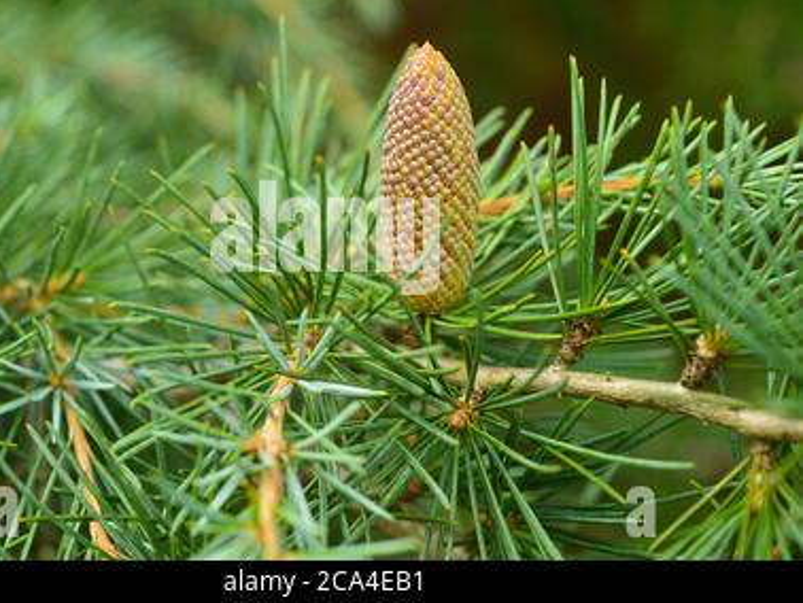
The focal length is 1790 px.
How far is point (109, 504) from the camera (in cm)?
25.4
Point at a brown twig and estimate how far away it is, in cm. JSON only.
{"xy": [561, 194], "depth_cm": 29.6}
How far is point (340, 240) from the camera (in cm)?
28.1
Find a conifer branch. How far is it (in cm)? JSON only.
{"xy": [83, 455], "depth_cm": 27.0}
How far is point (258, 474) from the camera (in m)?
0.23
